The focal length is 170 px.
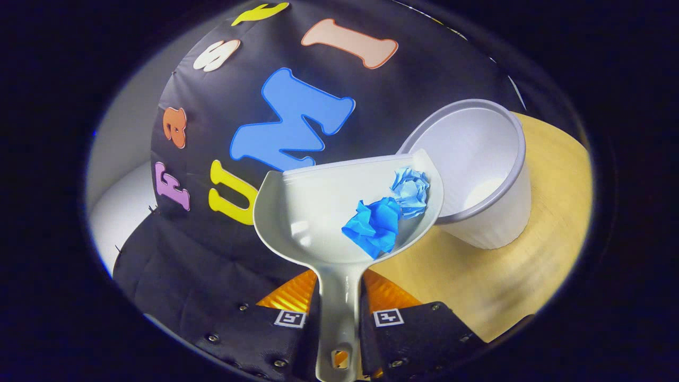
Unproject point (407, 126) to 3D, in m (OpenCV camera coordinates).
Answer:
(0.207, -0.240, 0.455)

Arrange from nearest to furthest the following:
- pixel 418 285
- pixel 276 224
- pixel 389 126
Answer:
pixel 276 224 → pixel 418 285 → pixel 389 126

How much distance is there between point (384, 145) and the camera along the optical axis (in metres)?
0.496

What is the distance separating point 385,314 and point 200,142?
2.469ft

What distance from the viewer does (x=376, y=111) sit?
1.430 feet

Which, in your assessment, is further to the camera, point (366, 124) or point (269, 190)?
point (366, 124)

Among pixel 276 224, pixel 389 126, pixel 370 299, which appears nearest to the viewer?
pixel 370 299

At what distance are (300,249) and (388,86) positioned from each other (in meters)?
0.512

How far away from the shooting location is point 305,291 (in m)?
0.096

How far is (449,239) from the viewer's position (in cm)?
31.5

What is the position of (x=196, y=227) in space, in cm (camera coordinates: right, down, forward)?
(-67.7, 17.1, 57.0)

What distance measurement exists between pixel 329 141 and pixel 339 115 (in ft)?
0.319

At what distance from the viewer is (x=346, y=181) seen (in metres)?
0.183

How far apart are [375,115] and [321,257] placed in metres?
0.460

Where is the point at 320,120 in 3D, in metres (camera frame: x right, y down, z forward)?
(-0.059, -0.252, 0.455)

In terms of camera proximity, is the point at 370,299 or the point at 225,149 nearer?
the point at 370,299

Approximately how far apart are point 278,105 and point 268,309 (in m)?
0.541

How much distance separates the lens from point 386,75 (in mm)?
365

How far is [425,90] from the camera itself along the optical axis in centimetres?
38.0

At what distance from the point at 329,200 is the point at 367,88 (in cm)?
42.6

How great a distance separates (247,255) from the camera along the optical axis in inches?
24.09

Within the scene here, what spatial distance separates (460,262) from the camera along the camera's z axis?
10.16 inches
